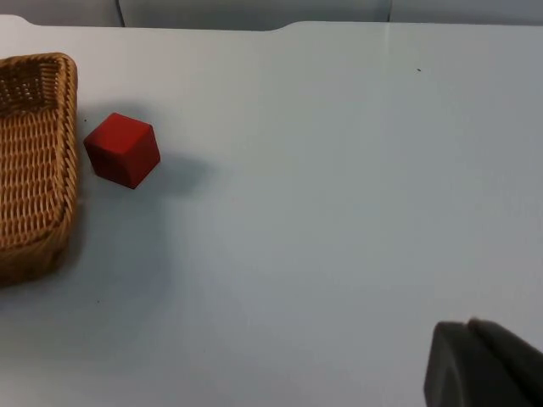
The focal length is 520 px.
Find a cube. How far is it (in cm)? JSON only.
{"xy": [122, 149], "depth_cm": 50.3}
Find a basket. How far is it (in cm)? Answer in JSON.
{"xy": [39, 153], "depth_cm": 54.9}
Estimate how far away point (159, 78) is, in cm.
66.2
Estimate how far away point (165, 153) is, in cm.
56.7
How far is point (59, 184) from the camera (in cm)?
46.4
